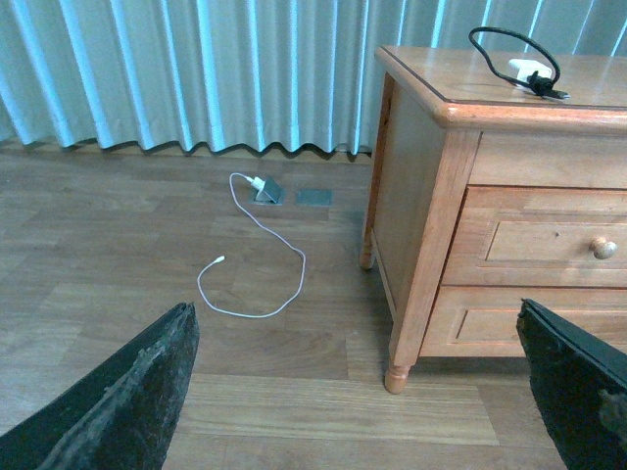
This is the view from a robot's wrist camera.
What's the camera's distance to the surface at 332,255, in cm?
approximately 105.1 centimeters
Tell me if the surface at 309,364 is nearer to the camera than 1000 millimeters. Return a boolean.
true
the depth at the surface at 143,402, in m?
approximately 0.076 meters
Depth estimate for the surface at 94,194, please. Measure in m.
approximately 1.310 meters
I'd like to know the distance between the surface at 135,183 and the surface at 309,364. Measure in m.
approximately 0.992 meters
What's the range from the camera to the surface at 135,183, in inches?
approximately 54.4 inches
